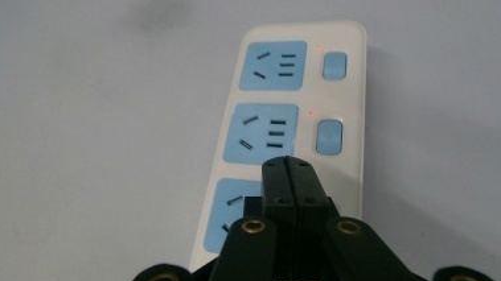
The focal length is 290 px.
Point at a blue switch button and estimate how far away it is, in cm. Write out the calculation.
Location: (329, 127)
Opposite edges: (317, 137), (341, 137)
Apparent size = 341 − 317 = 24 px
Physical size ≈ 1.1 cm
Depth = focal length × physical size ÷ apparent size = 290 × 1.1 ÷ 24 = 13.3 cm
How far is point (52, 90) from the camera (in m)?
0.233
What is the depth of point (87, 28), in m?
0.255
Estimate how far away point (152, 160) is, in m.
0.184
